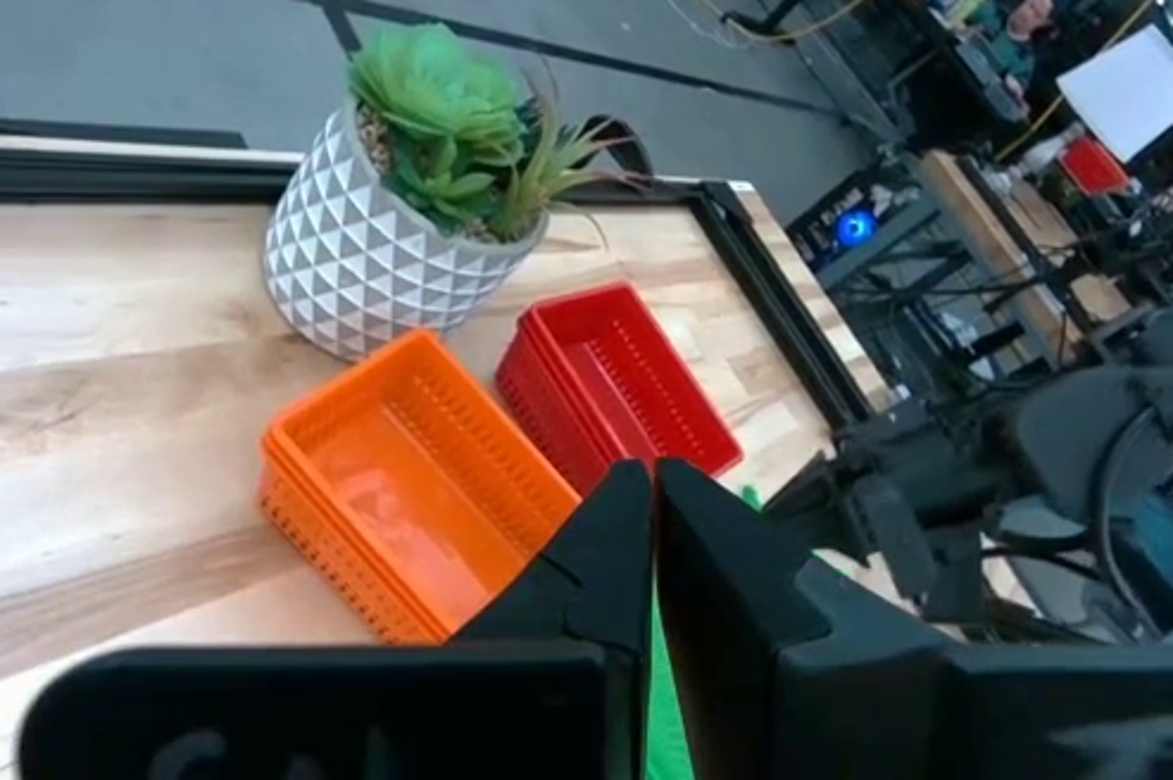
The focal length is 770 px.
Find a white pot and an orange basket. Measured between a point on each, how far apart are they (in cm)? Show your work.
White pot: at (372, 279), depth ≈ 40.7 cm
Orange basket: at (415, 495), depth ≈ 43.1 cm
Difference across the image ≈ 12.0 cm
Depth difference = 43.1 - 40.7 = 2.4 cm
Distance = √(difference across the image² + depth difference²) = √(12.0² + 2.4²) = 12.2 cm
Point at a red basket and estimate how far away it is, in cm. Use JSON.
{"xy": [557, 384], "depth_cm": 48.6}
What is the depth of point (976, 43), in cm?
376.3
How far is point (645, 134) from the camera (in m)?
3.01
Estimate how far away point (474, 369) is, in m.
0.53
